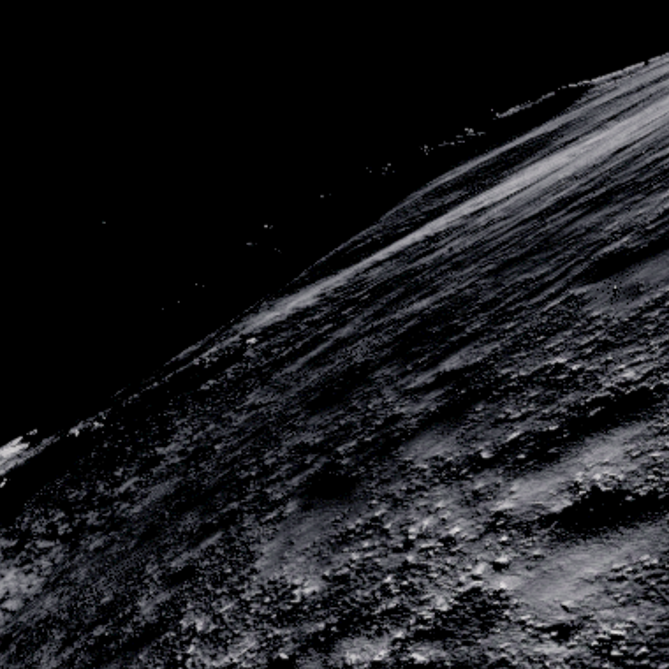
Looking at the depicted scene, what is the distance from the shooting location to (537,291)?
7447mm

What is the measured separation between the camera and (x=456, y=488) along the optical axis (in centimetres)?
414

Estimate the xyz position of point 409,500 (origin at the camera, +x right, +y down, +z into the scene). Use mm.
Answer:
(623, 1391, 4531)

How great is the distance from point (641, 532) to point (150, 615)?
588 centimetres

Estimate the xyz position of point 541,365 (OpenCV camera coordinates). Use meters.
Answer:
(1.93, 0.30, 5.16)

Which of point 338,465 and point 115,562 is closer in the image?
point 338,465

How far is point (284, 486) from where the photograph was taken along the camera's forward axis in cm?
741

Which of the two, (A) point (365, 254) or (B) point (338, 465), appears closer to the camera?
(B) point (338, 465)

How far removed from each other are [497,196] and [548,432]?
2784cm

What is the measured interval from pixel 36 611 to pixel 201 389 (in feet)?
48.5

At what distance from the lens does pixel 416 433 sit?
581cm

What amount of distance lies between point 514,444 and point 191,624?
3.63 metres

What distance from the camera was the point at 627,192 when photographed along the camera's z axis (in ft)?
29.7

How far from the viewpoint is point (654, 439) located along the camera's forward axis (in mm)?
3003

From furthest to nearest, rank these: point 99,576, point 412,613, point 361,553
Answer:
1. point 99,576
2. point 361,553
3. point 412,613

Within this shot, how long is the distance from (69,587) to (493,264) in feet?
34.8

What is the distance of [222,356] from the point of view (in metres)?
30.1

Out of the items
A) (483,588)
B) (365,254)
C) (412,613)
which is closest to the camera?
(483,588)

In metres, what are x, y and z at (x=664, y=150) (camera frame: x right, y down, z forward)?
(5.94, -3.26, 10.22)

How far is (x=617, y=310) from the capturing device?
16.7ft

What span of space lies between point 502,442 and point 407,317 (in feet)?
26.1

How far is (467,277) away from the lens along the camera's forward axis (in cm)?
1172
